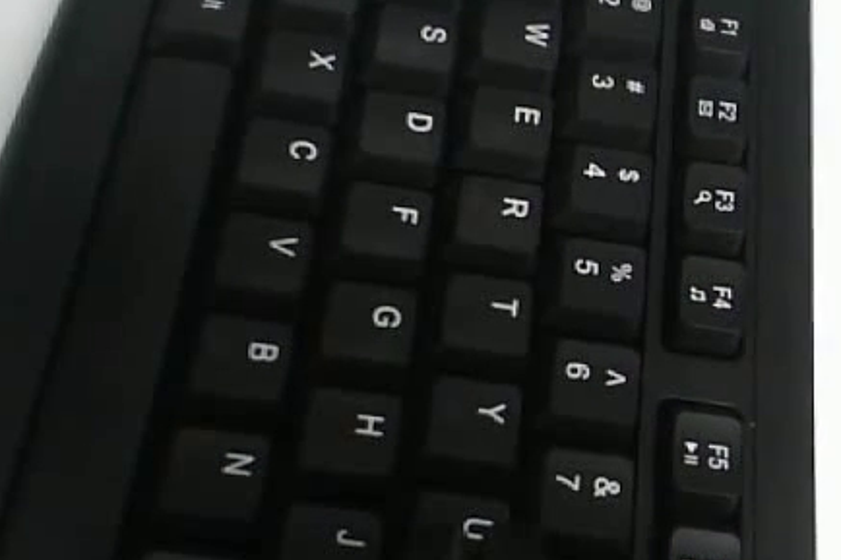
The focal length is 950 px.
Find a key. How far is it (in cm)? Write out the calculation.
Pixel: (283, 161)
Edge pixels: (242, 160), (326, 173)
Apparent size = √((326 − 242)² + (173 − 160)²) = 85 px
Real size ≈ 1.4 cm
Depth = focal length × real size / apparent size = 950 × 1.4 / 85 = 15.6 cm
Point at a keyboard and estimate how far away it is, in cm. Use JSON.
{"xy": [367, 248], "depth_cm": 15.9}
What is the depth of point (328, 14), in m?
0.175
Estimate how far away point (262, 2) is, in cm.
17.6
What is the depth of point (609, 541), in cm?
14.6
